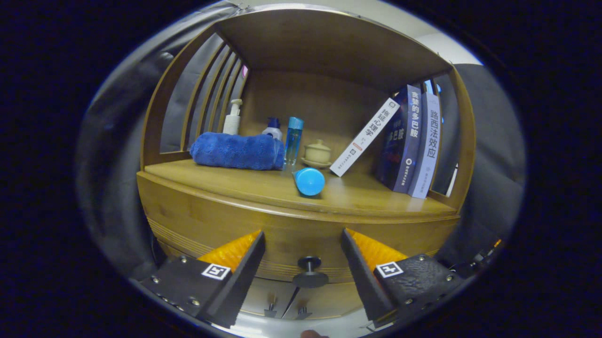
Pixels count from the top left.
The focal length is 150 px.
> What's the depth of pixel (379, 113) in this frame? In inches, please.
About 11.5in.
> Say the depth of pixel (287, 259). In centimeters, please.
Approximately 14.7cm.
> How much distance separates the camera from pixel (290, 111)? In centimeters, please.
The camera is 45.7cm from pixel (290, 111).
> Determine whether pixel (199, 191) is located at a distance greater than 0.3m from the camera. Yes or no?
no
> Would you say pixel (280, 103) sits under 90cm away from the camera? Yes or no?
yes
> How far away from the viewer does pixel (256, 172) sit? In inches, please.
Maybe 9.8in.
